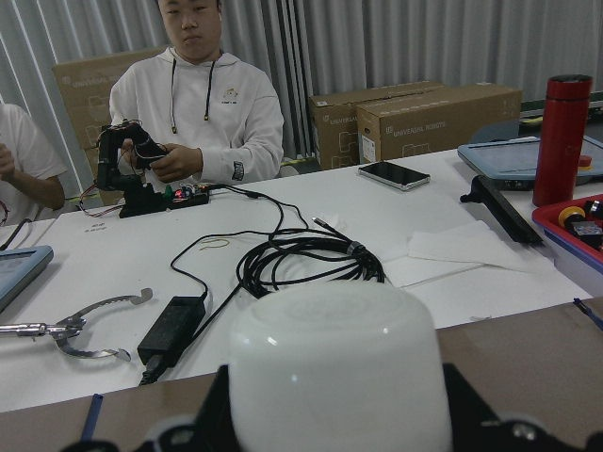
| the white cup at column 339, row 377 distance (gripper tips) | 6.1 cm. |
